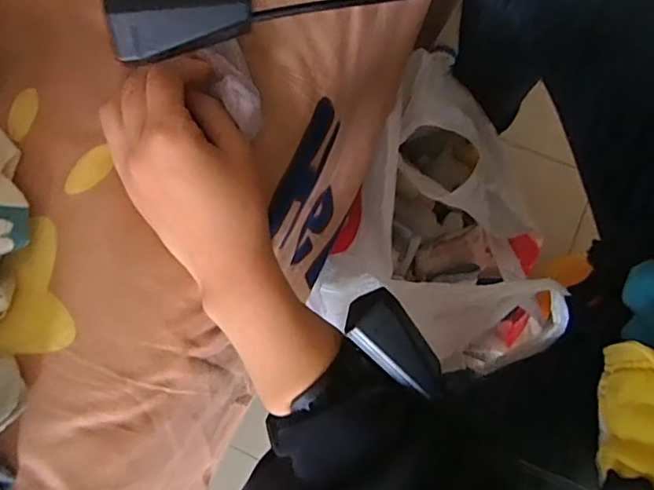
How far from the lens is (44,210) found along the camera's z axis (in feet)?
1.038

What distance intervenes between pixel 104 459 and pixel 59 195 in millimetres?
159

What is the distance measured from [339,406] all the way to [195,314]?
0.363 feet

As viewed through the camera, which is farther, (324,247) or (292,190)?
(324,247)

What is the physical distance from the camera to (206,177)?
0.952 ft

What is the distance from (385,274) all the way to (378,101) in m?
0.165

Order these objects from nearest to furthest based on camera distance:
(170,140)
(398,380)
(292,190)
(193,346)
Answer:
(170,140)
(398,380)
(193,346)
(292,190)

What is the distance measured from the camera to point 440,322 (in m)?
0.479

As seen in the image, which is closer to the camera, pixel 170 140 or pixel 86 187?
pixel 170 140

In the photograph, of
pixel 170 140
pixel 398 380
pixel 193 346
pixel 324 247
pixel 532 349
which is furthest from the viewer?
pixel 324 247

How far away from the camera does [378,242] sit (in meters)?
0.525

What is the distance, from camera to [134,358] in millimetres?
316

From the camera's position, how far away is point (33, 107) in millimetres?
330

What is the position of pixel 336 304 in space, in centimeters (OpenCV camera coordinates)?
(1.0, 6.6, 59.1)

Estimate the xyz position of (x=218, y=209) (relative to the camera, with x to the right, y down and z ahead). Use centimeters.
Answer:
(-6.0, -2.0, 29.3)

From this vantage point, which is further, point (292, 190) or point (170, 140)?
point (292, 190)

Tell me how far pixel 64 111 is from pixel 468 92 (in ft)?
1.352

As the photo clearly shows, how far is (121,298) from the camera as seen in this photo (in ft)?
1.040

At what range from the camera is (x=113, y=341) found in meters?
0.312

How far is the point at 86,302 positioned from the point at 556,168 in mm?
754

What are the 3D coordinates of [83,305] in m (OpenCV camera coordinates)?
(-0.143, 0.035, 0.311)

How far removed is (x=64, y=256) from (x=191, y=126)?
11.1 centimetres

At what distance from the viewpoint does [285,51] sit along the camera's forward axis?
35.7 cm
